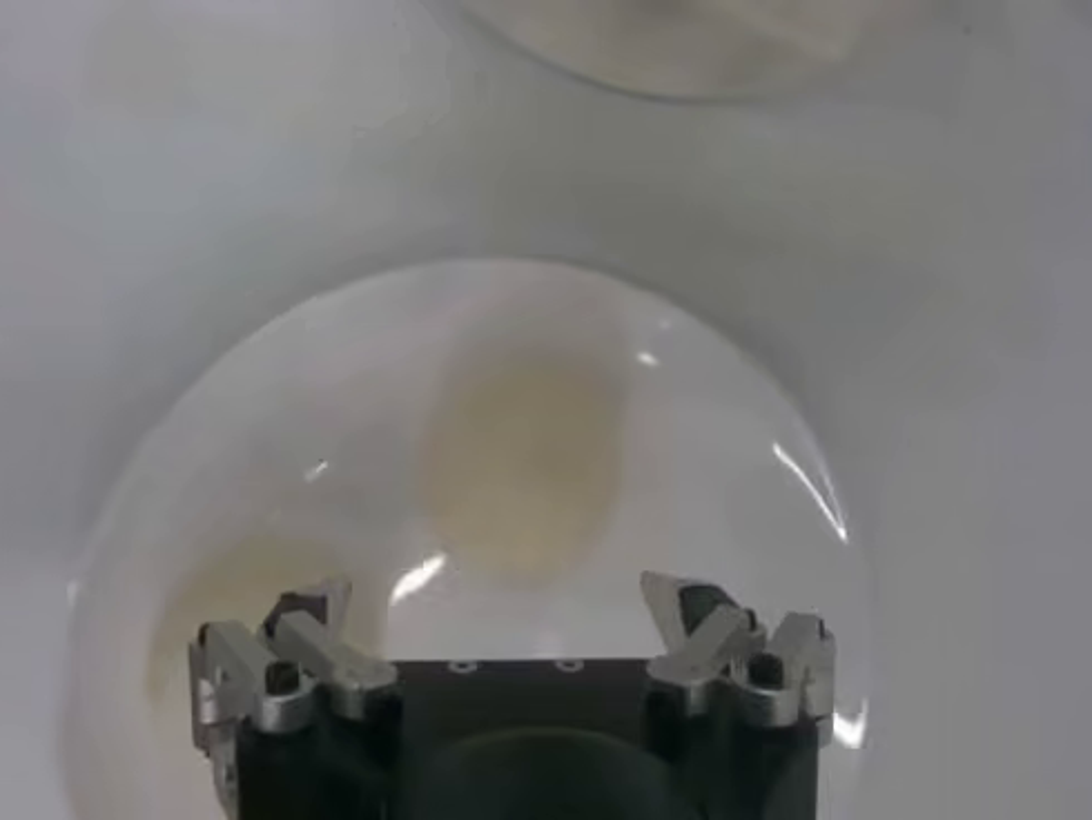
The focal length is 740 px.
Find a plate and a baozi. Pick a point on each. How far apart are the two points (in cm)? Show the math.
Plate: pixel (761, 482), depth ≈ 30.8 cm
Baozi: pixel (515, 460), depth ≈ 29.0 cm
Offset across the image ≈ 10.4 cm
Depth offset = 30.8 - 29.0 = 1.8 cm
Distance = sqrt(offset across the image^2 + depth offset^2) = sqrt(10.4^2 + 1.8^2) = 10.6 cm
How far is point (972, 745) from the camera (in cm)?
33.6
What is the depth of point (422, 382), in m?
0.280
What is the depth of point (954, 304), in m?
0.328
